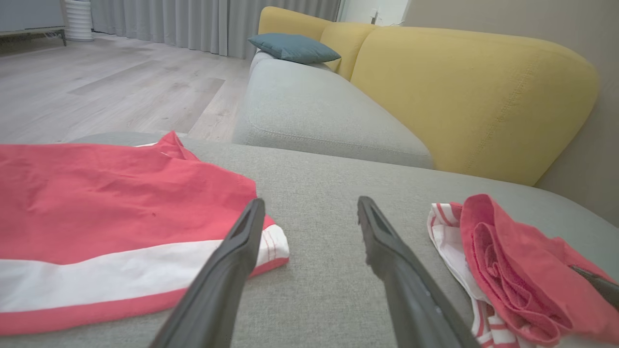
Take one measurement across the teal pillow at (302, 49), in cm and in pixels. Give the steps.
Physical size: about 64.8 cm
Opposite edges: (249, 38), (340, 57)
Size in the image = sqrt((340 - 249)^2 + (57 - 38)^2) = 93 px
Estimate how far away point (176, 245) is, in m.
0.175
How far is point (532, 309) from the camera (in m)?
0.157
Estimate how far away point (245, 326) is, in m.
0.156
